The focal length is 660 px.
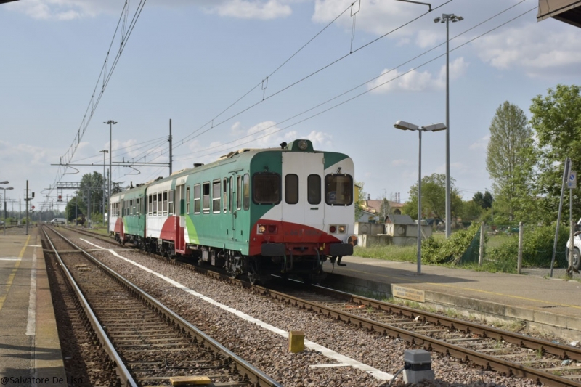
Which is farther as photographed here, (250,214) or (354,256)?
(354,256)

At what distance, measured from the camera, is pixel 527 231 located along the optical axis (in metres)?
20.0

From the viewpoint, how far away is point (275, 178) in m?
14.8

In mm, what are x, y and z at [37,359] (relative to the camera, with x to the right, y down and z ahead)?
(-2874, 1889, 7441)

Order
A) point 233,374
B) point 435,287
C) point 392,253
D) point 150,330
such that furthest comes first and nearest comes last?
point 392,253, point 435,287, point 150,330, point 233,374

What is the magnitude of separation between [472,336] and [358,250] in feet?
56.9

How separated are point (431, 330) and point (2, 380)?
6348mm

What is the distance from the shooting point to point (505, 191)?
98.5 feet

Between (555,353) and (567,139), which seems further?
(567,139)

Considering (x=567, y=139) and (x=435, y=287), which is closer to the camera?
(x=435, y=287)

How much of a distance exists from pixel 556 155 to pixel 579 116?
1.87 meters

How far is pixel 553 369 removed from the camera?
25.0 ft

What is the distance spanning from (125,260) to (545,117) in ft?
58.6

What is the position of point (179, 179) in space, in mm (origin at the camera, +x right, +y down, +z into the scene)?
(-3663, -456, 21672)

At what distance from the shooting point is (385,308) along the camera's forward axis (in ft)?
39.9

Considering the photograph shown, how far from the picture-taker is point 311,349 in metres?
8.70

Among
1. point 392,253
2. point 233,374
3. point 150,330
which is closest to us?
point 233,374

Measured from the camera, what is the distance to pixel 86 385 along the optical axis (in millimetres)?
7016

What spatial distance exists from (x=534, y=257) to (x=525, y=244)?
474mm

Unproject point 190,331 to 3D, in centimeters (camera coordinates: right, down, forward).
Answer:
(-148, 205, 971)

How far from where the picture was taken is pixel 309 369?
7625 millimetres

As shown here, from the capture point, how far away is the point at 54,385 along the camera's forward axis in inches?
249

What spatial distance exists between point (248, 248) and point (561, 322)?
703 centimetres
